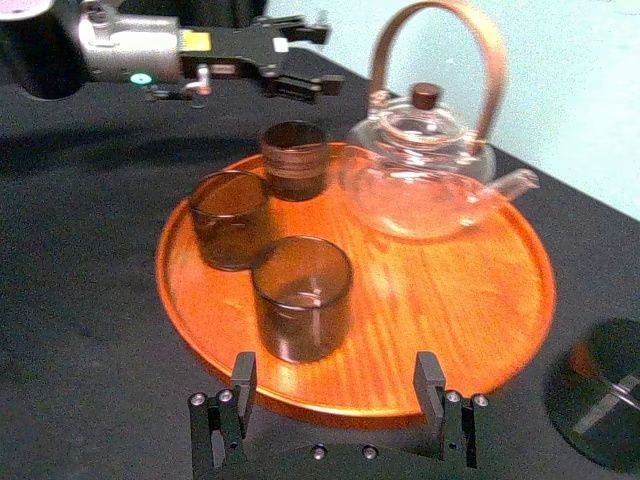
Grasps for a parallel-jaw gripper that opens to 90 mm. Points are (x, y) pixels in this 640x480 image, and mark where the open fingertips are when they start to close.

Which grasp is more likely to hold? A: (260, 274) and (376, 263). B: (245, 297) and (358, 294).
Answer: B

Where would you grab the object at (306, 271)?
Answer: [[238, 299], [365, 296]]

